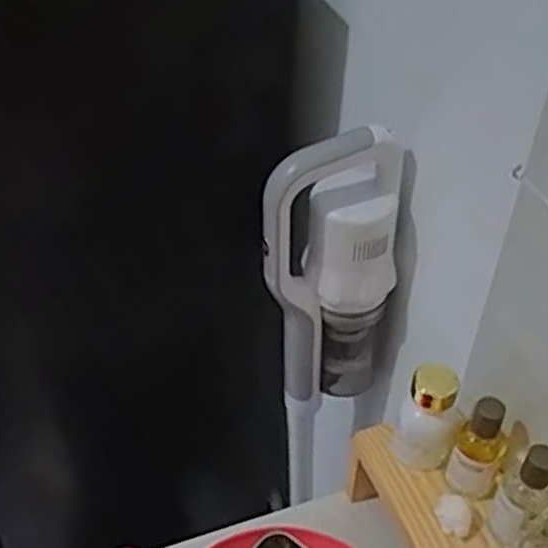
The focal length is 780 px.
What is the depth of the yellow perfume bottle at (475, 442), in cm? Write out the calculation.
Edges: (498, 398), (462, 496)
Real size ~ 7.9 cm
Size in pixels = sqrt((498 - 462)**2 + (496 - 398)**2) = 104 px
Distance from the camera = focal length * real size / size in pixels = 780 * 7.9 / 104 = 59.2 cm
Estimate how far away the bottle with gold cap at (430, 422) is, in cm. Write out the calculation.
Edges: (449, 366), (413, 469)
Real size ~ 8.6 cm
Size in pixels = sqrt((449 - 413)**2 + (469 - 366)**2) = 109 px
Distance from the camera = focal length * real size / size in pixels = 780 * 8.6 / 109 = 61.5 cm
